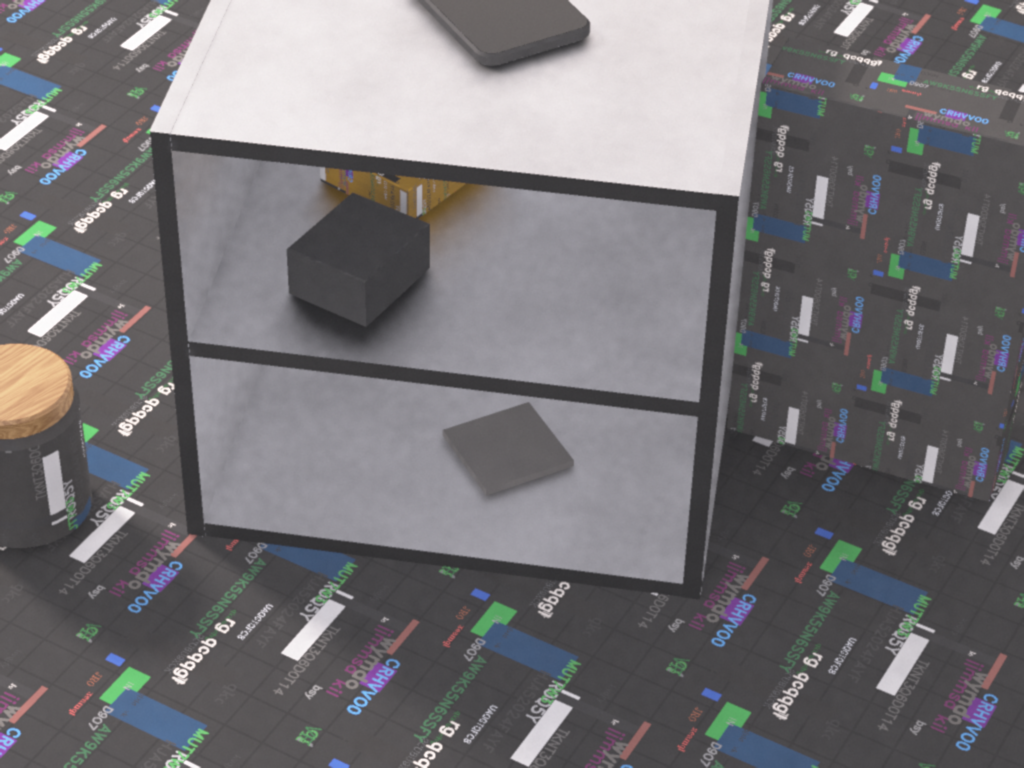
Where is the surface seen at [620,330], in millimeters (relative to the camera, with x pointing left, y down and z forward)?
(-64, -31, 1467)

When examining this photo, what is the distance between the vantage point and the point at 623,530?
1551 millimetres

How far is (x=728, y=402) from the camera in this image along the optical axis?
1661mm

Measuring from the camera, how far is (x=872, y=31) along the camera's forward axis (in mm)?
2005

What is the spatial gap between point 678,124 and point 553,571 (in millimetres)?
309

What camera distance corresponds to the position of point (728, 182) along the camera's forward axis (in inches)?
52.40

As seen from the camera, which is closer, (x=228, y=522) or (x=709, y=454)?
(x=709, y=454)

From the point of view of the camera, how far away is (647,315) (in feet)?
4.85

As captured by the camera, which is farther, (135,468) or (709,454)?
(135,468)

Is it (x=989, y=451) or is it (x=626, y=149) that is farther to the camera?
(x=989, y=451)

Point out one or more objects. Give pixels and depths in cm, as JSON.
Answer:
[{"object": "box", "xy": [358, 259], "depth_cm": 145.7}]

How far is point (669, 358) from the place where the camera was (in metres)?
1.45

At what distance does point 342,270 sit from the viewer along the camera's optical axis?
1449 mm

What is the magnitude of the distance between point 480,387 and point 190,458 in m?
0.20

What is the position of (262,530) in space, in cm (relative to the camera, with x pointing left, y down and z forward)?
(15.5, 9.1, 154.6)

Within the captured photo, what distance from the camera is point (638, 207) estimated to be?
1558 millimetres

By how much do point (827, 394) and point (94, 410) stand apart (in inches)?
18.86

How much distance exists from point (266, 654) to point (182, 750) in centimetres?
8.6
